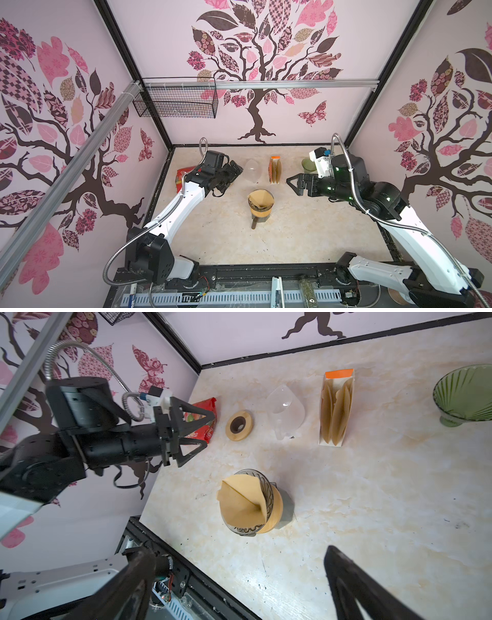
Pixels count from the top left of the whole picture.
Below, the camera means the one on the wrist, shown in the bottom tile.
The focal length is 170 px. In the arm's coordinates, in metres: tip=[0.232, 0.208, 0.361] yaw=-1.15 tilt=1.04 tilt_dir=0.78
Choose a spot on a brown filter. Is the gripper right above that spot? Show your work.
Brown filter: at (242, 501)
Going straight down, the gripper lands at: (321, 553)
Offset right in the image ≈ -0.111 m
Offset up in the image ≈ 0.087 m
Image right, in the arm's axes = (cos(yaw), sin(yaw)) = (cos(-1.15), sin(-1.15)) = (0.408, -0.913)
Image up, in the arm's axes = (-sin(yaw), cos(yaw)) = (0.913, 0.408)
Move = offset right × image right + offset up × image up = -0.111 × (0.408, -0.913) + 0.087 × (0.913, 0.408) = (0.034, 0.137) m
Target = tip + move = (0.232, 0.208) + (0.034, 0.137) = (0.266, 0.345) m
Length of the move = √(0.034² + 0.137²) = 0.141 m
Lined up (within 0.02 m)? 0.141 ≥ 0.02, so no
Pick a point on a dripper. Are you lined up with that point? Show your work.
Dripper: at (268, 488)
Going straight down, the gripper lands at: (321, 553)
Offset right in the image ≈ -0.045 m
Offset up in the image ≈ 0.095 m
Image right, in the arm's axes = (cos(yaw), sin(yaw)) = (cos(-1.15), sin(-1.15)) = (0.408, -0.913)
Image up, in the arm's axes = (-sin(yaw), cos(yaw)) = (0.913, 0.408)
Move = offset right × image right + offset up × image up = -0.045 × (0.408, -0.913) + 0.095 × (0.913, 0.408) = (0.068, 0.080) m
Target = tip + move = (0.232, 0.208) + (0.068, 0.080) = (0.300, 0.288) m
Length of the move = √(0.068² + 0.080²) = 0.105 m
Lined up (within 0.02 m)? 0.105 ≥ 0.02, so no
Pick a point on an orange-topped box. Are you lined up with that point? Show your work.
Orange-topped box: at (336, 410)
Going straight down, the gripper lands at: (321, 553)
Offset right in the image ≈ 0.094 m
Offset up in the image ≈ 0.254 m
Image right, in the arm's axes = (cos(yaw), sin(yaw)) = (cos(-1.15), sin(-1.15)) = (0.408, -0.913)
Image up, in the arm's axes = (-sin(yaw), cos(yaw)) = (0.913, 0.408)
Move = offset right × image right + offset up × image up = 0.094 × (0.408, -0.913) + 0.254 × (0.913, 0.408) = (0.270, 0.018) m
Target = tip + move = (0.232, 0.208) + (0.270, 0.018) = (0.502, 0.226) m
Length of the move = √(0.270² + 0.018²) = 0.271 m
Lined up (within 0.02 m)? 0.271 ≥ 0.02, so no
